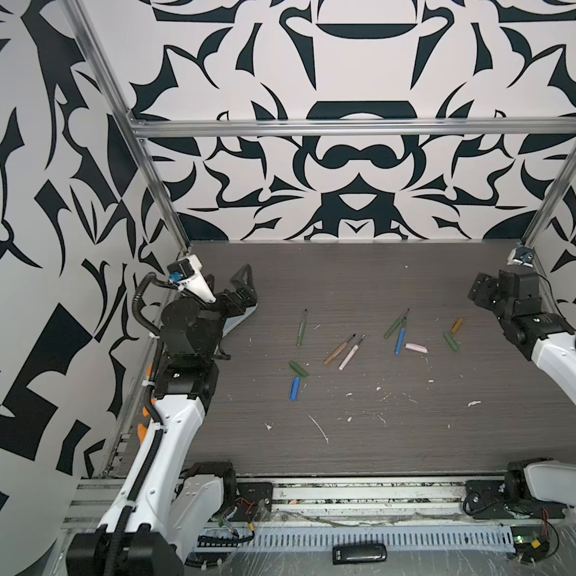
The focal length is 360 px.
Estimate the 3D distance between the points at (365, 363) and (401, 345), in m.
0.111
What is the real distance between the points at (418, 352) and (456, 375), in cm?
11.1
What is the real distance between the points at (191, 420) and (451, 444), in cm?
58.8
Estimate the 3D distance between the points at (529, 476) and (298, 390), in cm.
51.6
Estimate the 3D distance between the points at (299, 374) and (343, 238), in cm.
54.0
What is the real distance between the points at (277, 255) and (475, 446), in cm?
83.8
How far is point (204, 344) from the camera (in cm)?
61.1
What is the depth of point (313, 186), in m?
1.143
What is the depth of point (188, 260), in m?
0.638
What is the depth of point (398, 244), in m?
1.289
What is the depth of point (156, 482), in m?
0.435
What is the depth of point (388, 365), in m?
0.963
